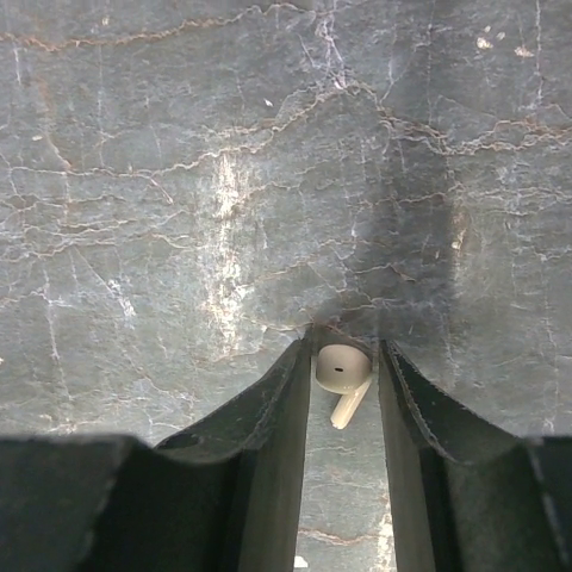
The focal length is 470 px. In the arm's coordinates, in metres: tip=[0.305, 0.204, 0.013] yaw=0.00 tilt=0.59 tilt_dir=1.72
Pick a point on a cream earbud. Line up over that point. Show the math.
Cream earbud: pixel (343, 366)
Going straight down, the gripper lands at: (344, 351)
Offset right in the image ~ -0.001 m
Offset up in the image ~ -0.005 m
Image right, in the arm's axes = (cos(yaw), sin(yaw)) = (cos(0.00), sin(0.00)) = (1.000, 0.000)
Image up, in the arm's axes = (-sin(yaw), cos(yaw)) = (0.000, 1.000)
Move = offset right * image right + offset up * image up = -0.001 * (1.000, 0.000) + (-0.005) * (0.000, 1.000) = (-0.001, -0.005) m
New position = tip + move = (0.305, 0.204) + (-0.001, -0.005) = (0.304, 0.199) m
Distance to move = sqrt((-0.001)**2 + (-0.005)**2) = 0.005 m
Already lined up (within 0.02 m)? 0.005 < 0.02, so yes
